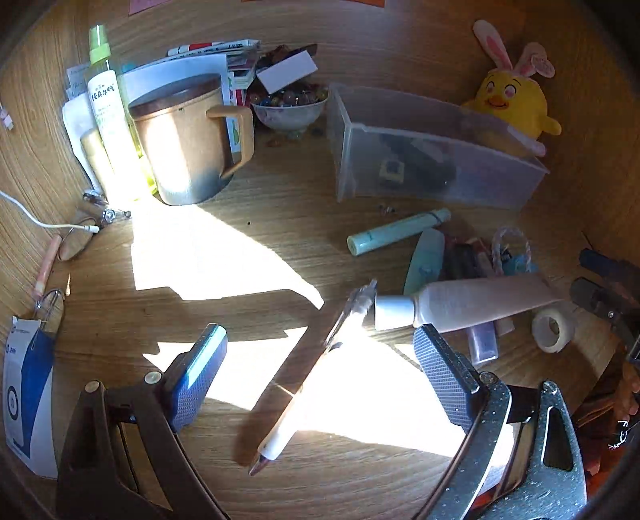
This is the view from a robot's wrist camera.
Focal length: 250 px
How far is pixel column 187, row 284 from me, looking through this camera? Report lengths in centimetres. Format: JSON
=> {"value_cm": 16.6}
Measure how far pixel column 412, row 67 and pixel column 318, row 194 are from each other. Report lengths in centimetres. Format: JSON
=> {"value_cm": 32.1}
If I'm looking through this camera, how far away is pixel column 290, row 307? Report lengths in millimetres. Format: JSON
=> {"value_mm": 160}
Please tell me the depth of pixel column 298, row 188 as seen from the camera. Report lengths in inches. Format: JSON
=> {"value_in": 9.4}
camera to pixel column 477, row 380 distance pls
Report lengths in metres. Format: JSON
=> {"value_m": 0.063}
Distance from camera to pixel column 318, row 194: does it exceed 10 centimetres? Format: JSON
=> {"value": true}
